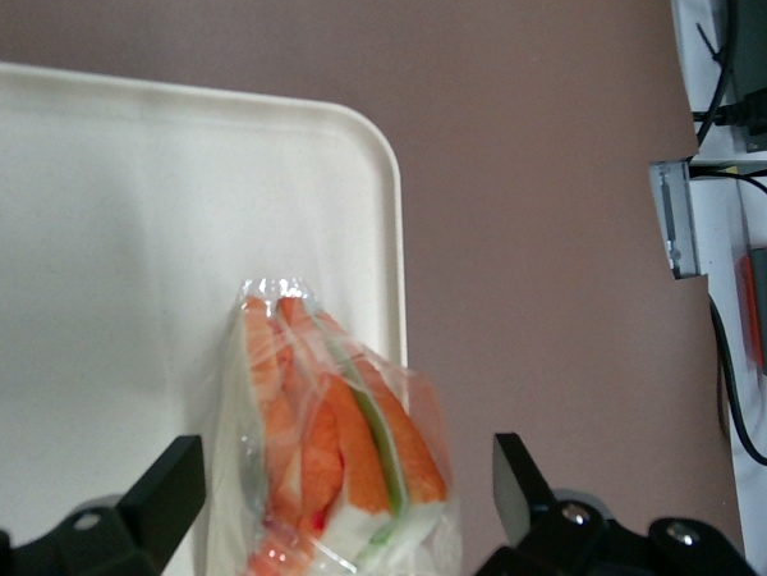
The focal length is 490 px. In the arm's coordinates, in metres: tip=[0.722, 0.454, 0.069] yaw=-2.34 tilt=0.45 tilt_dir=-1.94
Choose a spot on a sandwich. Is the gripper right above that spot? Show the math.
Sandwich: at (340, 448)
Where the gripper would land: (353, 438)
Offset right in the image: about -0.011 m
Offset up in the image: about 0.004 m
Image right, in the arm's axes = (cos(yaw), sin(yaw)) = (cos(-2.34), sin(-2.34)) = (-0.696, -0.718)
Image up, in the arm's axes = (-sin(yaw), cos(yaw)) = (0.718, -0.696)
Move = offset right * image right + offset up * image up = -0.011 * (-0.696, -0.718) + 0.004 * (0.718, -0.696) = (0.011, 0.005) m
Target = tip + move = (0.722, 0.454) + (0.011, 0.005) = (0.733, 0.459) m
Distance to move = sqrt(0.011^2 + 0.005^2) = 0.012 m
Lined up (within 0.02 m)? 0.012 < 0.02, so yes
